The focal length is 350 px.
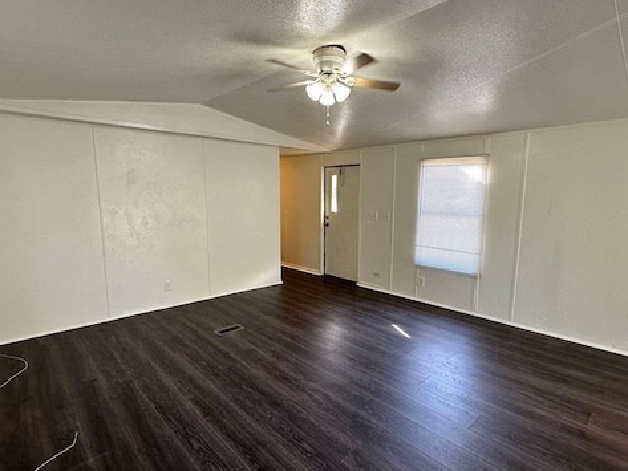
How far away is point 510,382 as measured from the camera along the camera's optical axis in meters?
2.80

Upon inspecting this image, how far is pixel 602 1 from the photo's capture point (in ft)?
6.05

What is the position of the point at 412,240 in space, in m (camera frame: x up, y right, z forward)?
(-0.08, 1.40, 4.96)

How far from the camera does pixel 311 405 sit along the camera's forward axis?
248cm

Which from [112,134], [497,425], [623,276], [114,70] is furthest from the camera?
[112,134]

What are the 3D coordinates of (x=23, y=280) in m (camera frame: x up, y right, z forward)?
(-0.46, -2.92, 3.50)

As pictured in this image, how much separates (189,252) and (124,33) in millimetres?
3016

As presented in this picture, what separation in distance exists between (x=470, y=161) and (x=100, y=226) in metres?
4.41

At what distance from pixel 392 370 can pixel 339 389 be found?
0.56 metres

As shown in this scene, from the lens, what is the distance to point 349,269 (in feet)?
19.8

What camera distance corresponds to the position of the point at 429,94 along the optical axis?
3.22 meters

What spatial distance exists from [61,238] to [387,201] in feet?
13.5

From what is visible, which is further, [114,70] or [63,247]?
[63,247]

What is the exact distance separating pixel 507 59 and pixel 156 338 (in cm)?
395

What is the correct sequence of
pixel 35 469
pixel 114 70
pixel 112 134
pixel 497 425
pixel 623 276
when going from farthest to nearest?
pixel 112 134 > pixel 623 276 > pixel 114 70 > pixel 497 425 > pixel 35 469

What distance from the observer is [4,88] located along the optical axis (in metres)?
2.89

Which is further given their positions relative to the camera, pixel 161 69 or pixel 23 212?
pixel 23 212

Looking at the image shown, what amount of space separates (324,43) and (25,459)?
3.13 meters

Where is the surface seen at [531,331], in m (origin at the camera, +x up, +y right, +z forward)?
(-1.07, 2.42, 3.87)

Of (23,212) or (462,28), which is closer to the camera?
(462,28)

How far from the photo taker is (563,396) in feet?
8.61

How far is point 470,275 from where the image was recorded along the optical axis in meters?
4.38

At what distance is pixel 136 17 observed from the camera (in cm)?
191
